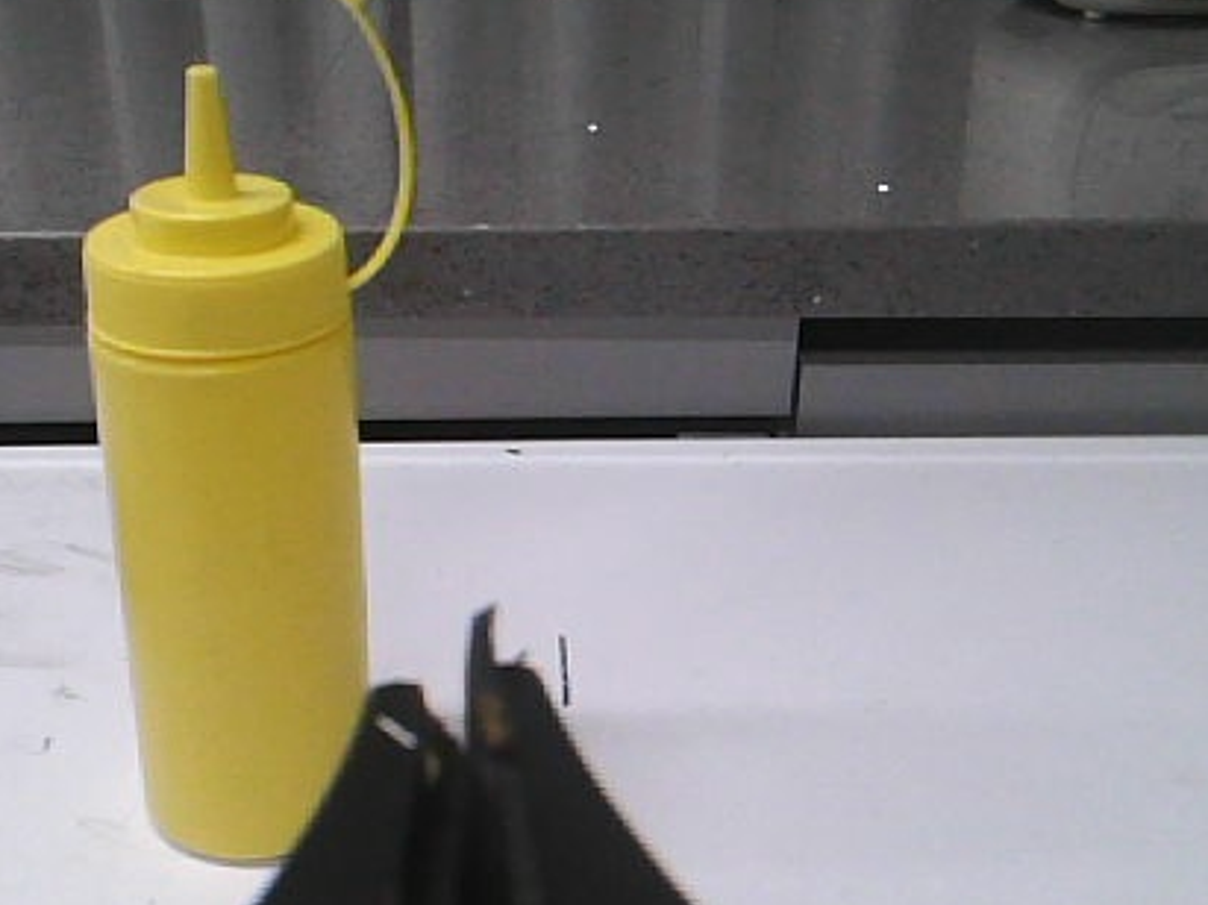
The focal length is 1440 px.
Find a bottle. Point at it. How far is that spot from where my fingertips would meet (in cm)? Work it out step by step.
Where the fingertips would meet: pixel (469, 788), depth ≈ 11.7 cm
Bottle: pixel (227, 559), depth ≈ 34.0 cm
Ahead = object depth - fingertip depth = 34.0 - 11.7 = 22.3 cm
Right of the fingertips ≈ -5.1 cm
Down from the fingertips ≈ 0.7 cm
Straight-line distance = √(ahead² + right² + down²) = √(22.3² + (-5.1)² + 0.7²) = 22.9 cm
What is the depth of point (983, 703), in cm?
43.3
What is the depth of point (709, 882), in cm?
36.8
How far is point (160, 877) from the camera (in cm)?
37.5
